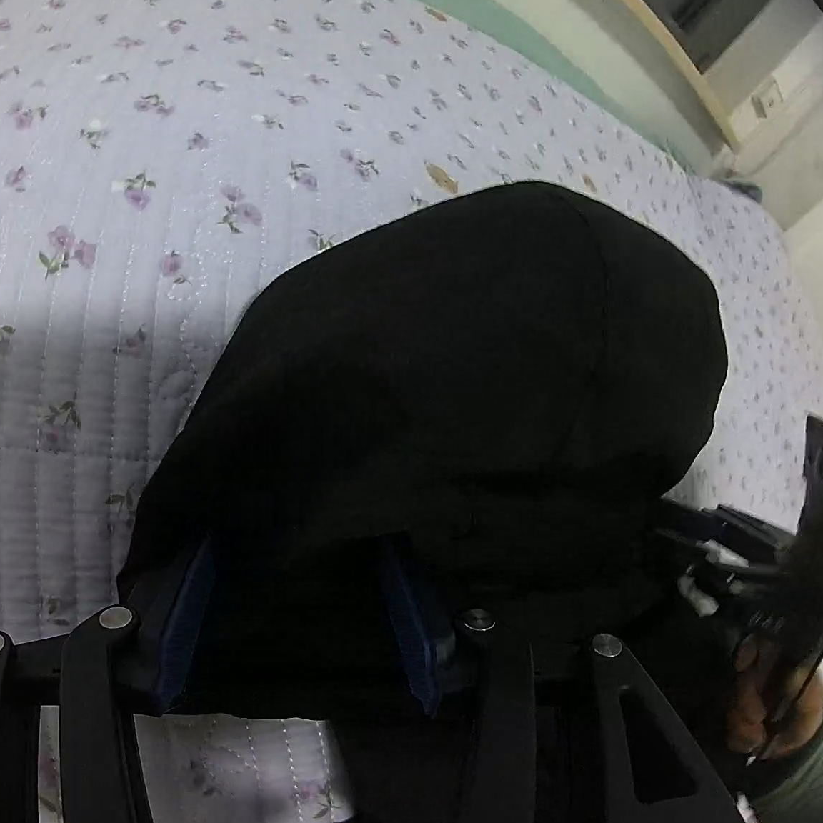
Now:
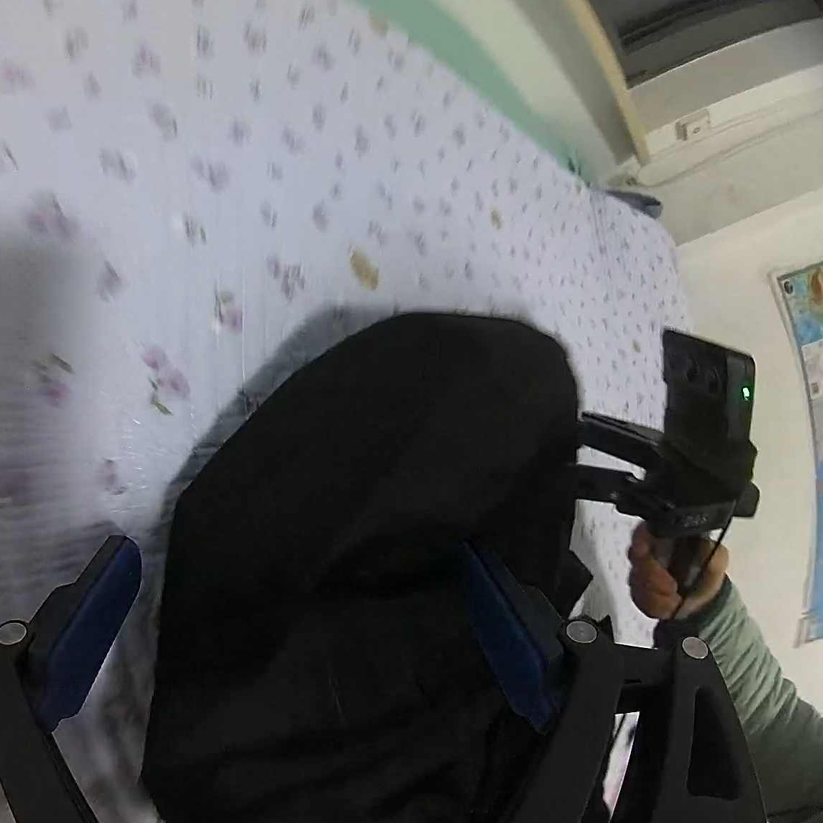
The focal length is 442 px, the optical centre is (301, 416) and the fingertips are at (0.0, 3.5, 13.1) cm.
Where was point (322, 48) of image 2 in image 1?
[389, 32]
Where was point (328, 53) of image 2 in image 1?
[396, 35]
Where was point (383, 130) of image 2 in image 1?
[456, 93]
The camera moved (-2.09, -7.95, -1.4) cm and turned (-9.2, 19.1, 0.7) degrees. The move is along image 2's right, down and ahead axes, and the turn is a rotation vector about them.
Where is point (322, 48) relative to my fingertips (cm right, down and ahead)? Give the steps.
Same point in image 1: (389, 32)
Lens distortion: too large to triangulate
Estimated depth ~ 18.5 cm
Right of the camera ~ 1.2 cm
Down from the camera ~ -20.8 cm
Offset = (right, down, depth) - fingertips = (1.2, -20.8, 18.5) - (0.0, 3.5, 13.1) = (1.2, -24.3, 5.4) cm
Between the fingers? no
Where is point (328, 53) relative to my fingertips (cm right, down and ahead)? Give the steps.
Same point in image 1: (396, 35)
Lens distortion: too large to triangulate
Estimated depth ~ 18.8 cm
Right of the camera ~ 1.6 cm
Down from the camera ~ -20.7 cm
Offset = (right, down, depth) - fingertips = (1.6, -20.7, 18.8) - (0.0, 3.5, 13.1) = (1.6, -24.2, 5.7) cm
Between the fingers? no
